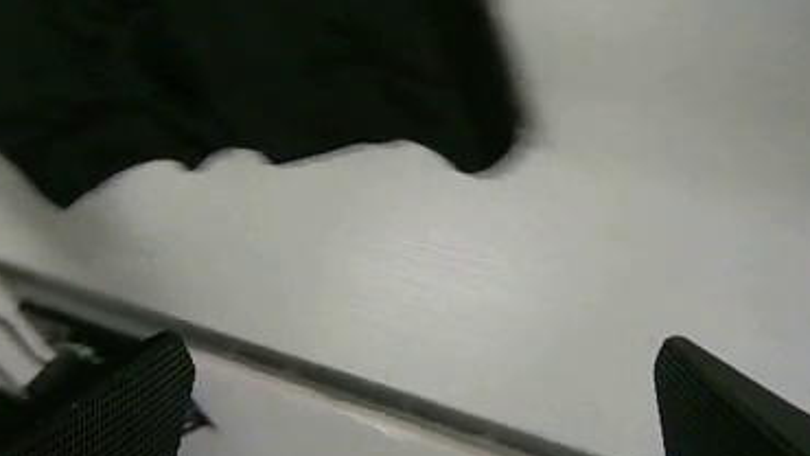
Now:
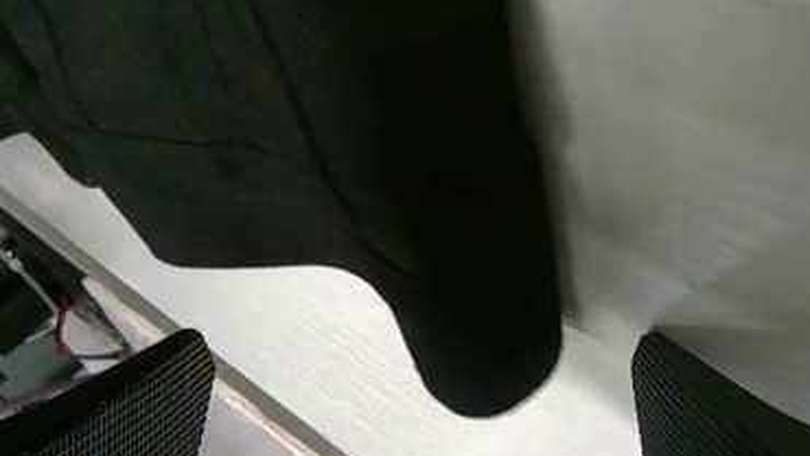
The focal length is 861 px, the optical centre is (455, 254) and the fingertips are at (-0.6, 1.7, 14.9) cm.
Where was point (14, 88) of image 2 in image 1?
[156, 98]
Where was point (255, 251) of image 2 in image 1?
[344, 137]
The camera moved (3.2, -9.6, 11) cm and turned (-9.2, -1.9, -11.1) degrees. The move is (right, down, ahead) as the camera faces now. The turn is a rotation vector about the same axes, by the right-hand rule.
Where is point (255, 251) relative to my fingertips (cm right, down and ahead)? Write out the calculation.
Match in image 1: (344, 137)
Lens distortion: small
Without the rotation = (344, 137) rotated by (9.2, 1.9, 11.1) degrees = (408, -24)
Parallax in y = -24 - 251 = -275 px
Pixels from centre = -24 - 254 = -278 px
Depth = (focal length * move down - pixels from centre * move ahead) / parallax = (861 * (-9.6) - (-278) * 11) / (-275) = (-8265.6 - (-3058)) / (-275) = -5207.6 / (-275) = 18.9 cm
Right of the camera = (x - centre x) * depth / focal length = (255 - 455) * 18.9 / 861 = -4.4 cm
Down from the camera = (y - centre y) * depth / focal length = (251 - 254) * 18.9 / 861 = -0.1 cm
From the fingertips = (right, down, depth) - fingertips = (-4.4, -0.1, 18.9) - (-0.6, 1.7, 14.9) = (-3.8, -1.8, 4.0) cm
Between the fingers? no
